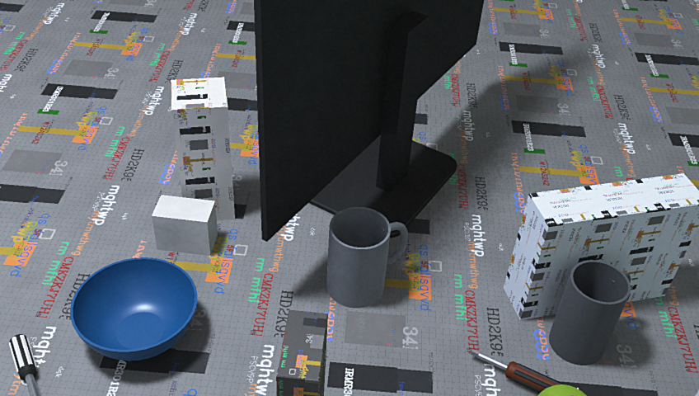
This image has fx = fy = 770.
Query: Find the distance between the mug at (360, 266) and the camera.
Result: It's 945 mm away.
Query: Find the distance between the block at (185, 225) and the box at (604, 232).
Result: The distance is about 532 mm.
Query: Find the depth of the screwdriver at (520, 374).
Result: Estimated at 907 mm.
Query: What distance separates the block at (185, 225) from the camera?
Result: I'd estimate 1021 mm.
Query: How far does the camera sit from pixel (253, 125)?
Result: Roughly 1283 mm.
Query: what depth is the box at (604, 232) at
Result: It's about 917 mm away.
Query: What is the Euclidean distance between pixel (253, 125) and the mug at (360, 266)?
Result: About 431 mm, straight-line.
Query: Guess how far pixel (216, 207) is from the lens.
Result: The camera is 1091 mm from pixel (216, 207).
